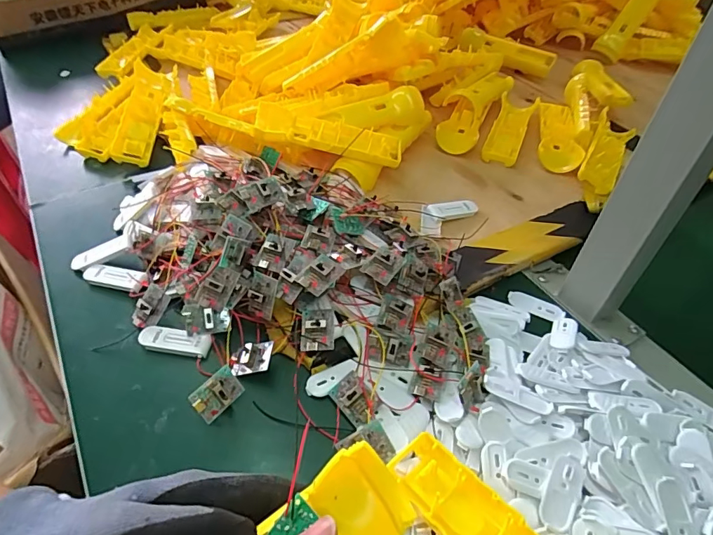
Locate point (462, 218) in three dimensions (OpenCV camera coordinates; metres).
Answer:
(0.111, -0.052, 0.488)

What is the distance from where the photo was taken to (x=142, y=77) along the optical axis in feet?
2.045

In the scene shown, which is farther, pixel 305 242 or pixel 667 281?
pixel 667 281

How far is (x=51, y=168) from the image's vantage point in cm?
56.3

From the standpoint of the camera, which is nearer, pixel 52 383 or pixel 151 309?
pixel 151 309

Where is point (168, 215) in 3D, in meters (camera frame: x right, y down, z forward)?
(-0.182, -0.050, 0.453)

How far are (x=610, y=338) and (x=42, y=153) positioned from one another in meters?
0.663

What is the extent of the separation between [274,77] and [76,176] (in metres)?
0.272

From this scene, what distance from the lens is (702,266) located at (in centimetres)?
55.0

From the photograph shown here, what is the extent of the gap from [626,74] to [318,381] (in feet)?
2.485

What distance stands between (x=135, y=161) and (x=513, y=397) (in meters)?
0.481

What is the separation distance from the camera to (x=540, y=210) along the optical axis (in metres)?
0.499

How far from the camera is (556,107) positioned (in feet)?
2.072

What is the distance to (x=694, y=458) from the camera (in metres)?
0.301

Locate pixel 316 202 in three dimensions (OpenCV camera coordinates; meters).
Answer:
(-0.037, -0.060, 0.434)

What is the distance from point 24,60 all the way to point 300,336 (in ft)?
2.365

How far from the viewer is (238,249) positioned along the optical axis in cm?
39.3

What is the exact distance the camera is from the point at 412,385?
1.164 feet

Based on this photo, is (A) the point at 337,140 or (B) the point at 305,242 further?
(A) the point at 337,140

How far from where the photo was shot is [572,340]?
0.376 m

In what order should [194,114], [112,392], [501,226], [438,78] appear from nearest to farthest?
[112,392], [501,226], [194,114], [438,78]

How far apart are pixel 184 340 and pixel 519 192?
0.380m

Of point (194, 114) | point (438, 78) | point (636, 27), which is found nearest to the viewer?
point (194, 114)
